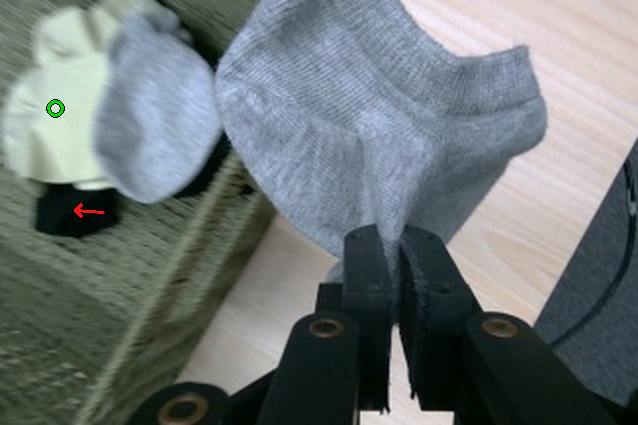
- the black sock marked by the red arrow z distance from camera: 26.1cm
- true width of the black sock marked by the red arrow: 3.0cm
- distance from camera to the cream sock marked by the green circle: 26.5cm
